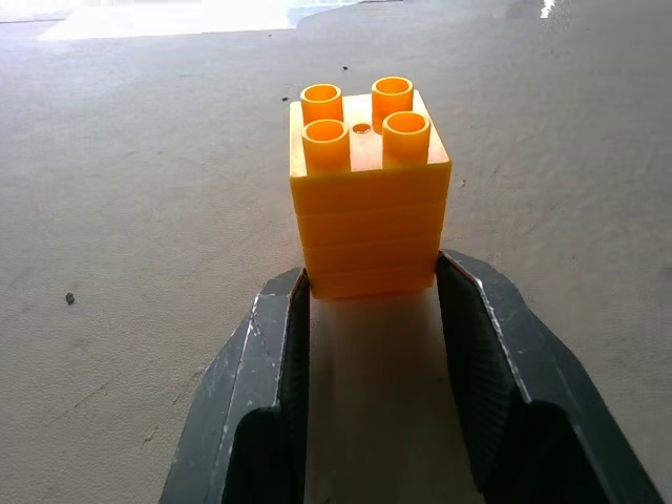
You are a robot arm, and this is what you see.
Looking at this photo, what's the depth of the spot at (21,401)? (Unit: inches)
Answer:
around 3.8 in
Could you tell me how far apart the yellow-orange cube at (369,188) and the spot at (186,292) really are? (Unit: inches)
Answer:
around 2.4 in
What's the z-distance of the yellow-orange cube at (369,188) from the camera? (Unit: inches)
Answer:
around 3.6 in
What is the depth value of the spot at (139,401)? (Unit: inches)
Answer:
around 3.7 in
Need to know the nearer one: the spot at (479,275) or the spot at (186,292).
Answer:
the spot at (479,275)
